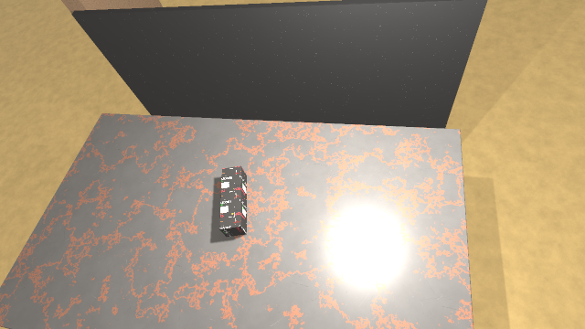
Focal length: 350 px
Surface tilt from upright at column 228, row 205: 90°
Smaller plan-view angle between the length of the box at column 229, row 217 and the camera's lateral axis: 86°
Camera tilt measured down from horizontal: 57°
